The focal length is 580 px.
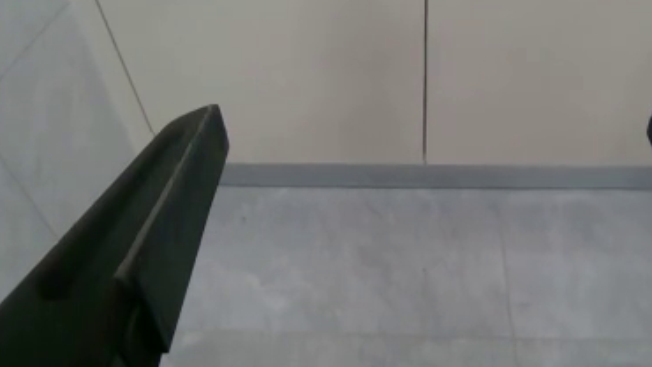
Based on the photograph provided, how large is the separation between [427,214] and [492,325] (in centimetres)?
22.6

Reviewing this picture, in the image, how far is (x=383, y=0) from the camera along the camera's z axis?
2.292ft

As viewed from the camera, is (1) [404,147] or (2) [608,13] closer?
(2) [608,13]

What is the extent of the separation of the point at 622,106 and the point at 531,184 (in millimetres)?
248

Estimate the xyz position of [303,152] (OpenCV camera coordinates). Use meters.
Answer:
(-0.032, -0.050, 0.920)

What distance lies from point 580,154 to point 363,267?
15.54 inches

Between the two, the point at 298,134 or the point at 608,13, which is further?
the point at 298,134

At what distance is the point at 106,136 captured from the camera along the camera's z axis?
843 mm

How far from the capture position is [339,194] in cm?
103.7

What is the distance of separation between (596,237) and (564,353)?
221 millimetres

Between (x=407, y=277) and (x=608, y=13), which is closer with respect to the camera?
(x=608, y=13)

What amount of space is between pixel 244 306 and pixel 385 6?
0.508 m

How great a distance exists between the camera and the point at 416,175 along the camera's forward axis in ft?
3.317

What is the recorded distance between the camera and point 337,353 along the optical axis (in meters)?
0.857

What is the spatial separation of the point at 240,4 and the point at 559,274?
0.631m

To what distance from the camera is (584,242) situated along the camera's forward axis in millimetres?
919

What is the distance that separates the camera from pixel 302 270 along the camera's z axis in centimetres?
95.4

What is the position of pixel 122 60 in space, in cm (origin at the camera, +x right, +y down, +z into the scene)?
(-27.6, -16.9, 81.1)

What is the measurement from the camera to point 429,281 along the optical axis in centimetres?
91.5

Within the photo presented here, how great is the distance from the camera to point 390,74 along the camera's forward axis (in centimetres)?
78.5

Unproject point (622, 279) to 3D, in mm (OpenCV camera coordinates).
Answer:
(473, 155, 866)
